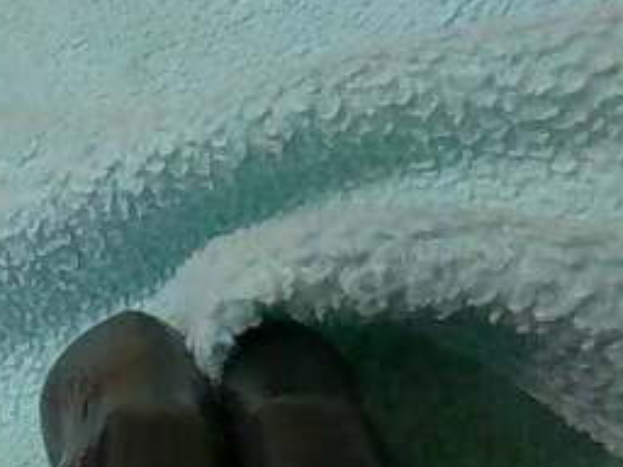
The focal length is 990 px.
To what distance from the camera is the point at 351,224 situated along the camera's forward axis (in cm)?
8.8

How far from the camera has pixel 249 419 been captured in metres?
0.07

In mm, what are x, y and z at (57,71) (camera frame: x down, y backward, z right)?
(-24, -147, -38)

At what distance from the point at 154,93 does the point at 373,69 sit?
4.6 centimetres

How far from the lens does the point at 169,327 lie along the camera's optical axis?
90 mm

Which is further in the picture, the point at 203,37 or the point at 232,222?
the point at 203,37

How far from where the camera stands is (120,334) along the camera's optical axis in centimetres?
8.9

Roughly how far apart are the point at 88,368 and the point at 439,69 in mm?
41

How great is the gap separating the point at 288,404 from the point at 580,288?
24mm

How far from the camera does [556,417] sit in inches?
3.75

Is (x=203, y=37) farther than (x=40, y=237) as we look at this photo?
Yes

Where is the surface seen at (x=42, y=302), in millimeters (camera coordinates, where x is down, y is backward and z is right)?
(8, -108, -30)

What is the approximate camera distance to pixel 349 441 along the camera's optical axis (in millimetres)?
71

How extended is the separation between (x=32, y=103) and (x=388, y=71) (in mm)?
68

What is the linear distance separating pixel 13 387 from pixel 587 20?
0.07m

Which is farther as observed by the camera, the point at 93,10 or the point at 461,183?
the point at 93,10

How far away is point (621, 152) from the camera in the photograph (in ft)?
0.30

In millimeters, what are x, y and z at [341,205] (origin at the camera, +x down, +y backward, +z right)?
(-2, -97, 3)

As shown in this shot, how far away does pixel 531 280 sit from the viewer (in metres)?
0.08

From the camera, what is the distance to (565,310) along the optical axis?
7.9 centimetres

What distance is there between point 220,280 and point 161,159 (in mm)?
19
